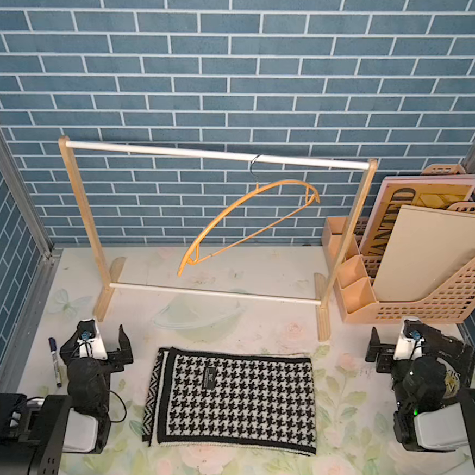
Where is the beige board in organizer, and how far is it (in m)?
(430, 242), 0.938 m
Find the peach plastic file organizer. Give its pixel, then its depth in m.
(431, 256), 0.956 m
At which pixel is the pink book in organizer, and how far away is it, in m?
(395, 192), 0.972 m
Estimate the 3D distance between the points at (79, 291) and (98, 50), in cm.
59.6
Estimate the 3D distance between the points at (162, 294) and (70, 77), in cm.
56.5
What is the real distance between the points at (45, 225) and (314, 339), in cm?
85.9
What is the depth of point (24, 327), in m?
1.09
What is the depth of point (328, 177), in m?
1.09
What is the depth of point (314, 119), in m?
0.96
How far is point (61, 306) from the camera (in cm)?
108.6
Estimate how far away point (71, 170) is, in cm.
82.0
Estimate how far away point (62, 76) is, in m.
0.87
